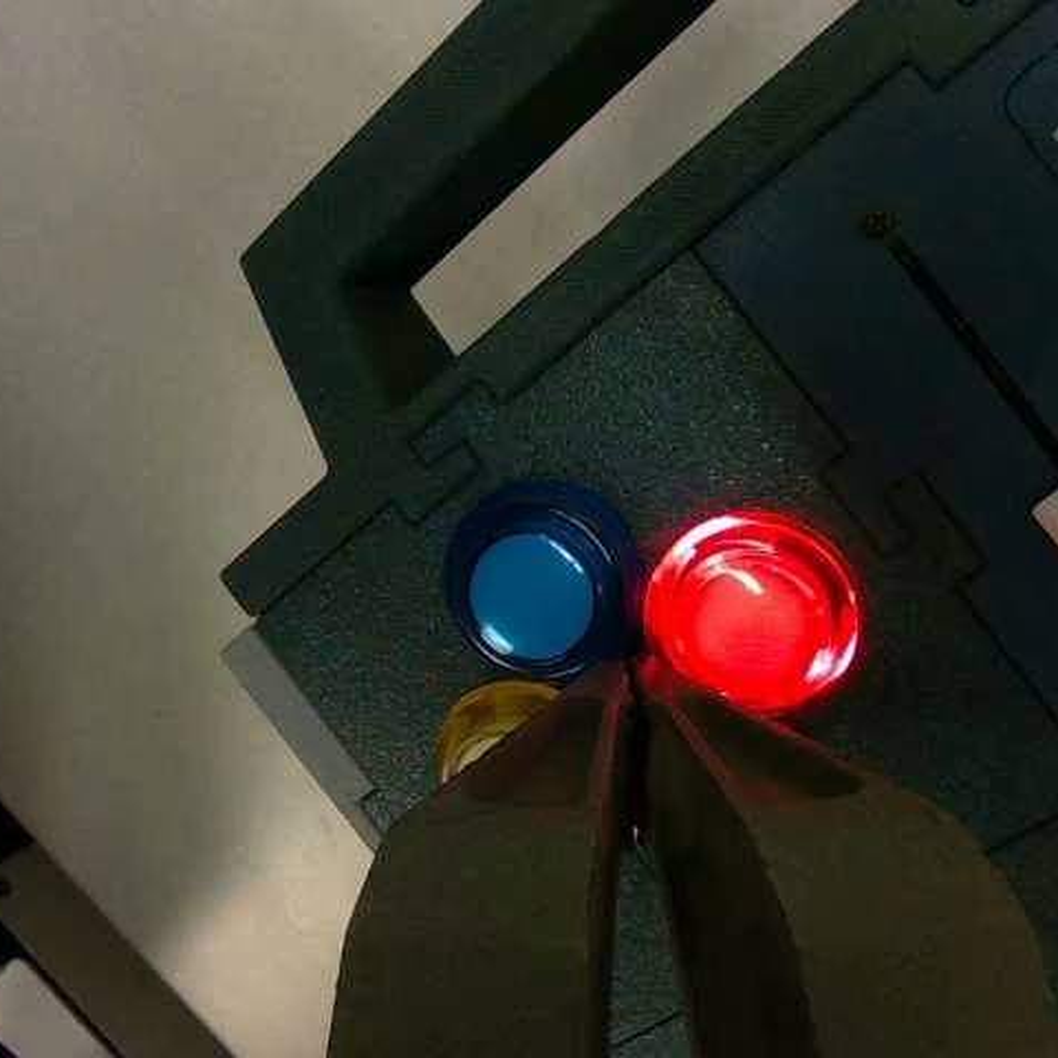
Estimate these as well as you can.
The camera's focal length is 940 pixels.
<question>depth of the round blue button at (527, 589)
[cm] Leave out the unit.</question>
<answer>14.2</answer>
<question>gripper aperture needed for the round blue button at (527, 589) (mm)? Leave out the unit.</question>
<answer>19</answer>
